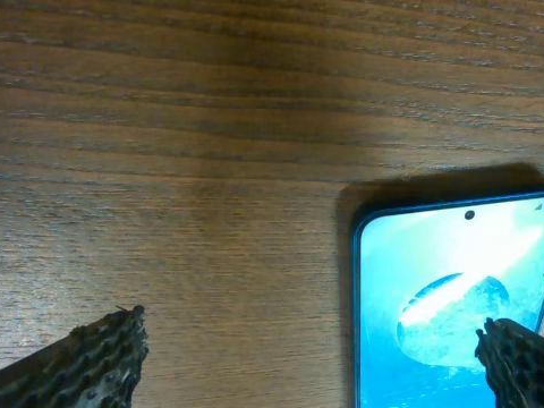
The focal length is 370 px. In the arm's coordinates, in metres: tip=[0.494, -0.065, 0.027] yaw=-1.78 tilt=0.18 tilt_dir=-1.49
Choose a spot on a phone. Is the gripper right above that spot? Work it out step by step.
Phone: at (457, 261)
Going straight down, the gripper lands at: (301, 265)
Error right in the image ≈ 0.052 m
Error up in the image ≈ 0.003 m
Image right, in the arm's axes = (cos(yaw), sin(yaw)) = (cos(-1.78), sin(-1.78)) = (-0.208, -0.978)
Image up, in the arm's axes = (-sin(yaw), cos(yaw)) = (0.978, -0.208)
Move = error right × image right + error up × image up = 0.052 × (-0.208, -0.978) + 0.003 × (0.978, -0.208) = (-0.008, -0.051) m
Target = tip + move = (0.494, -0.065) + (-0.008, -0.051) = (0.486, -0.116) m
Distance to move = √((-0.008)² + (-0.051)²) = 0.052 m
Lined up (within 0.02 m)? 0.052 ≥ 0.02, so no
